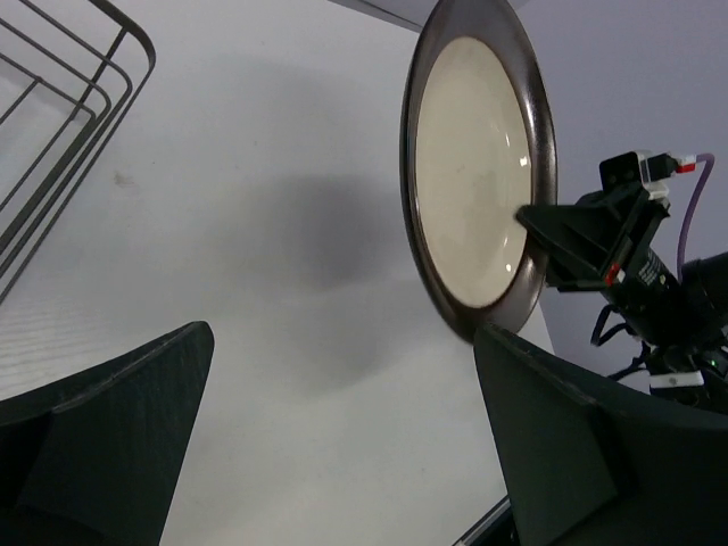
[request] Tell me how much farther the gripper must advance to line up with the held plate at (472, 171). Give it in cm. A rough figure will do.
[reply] Approx. 16 cm.
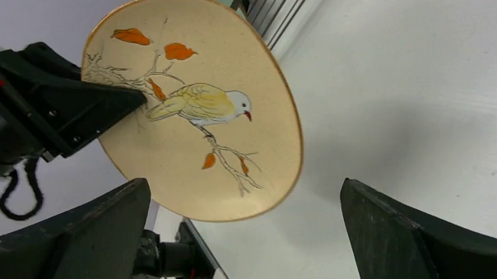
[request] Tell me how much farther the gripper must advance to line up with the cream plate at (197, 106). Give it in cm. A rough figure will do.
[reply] Approx. 11 cm.
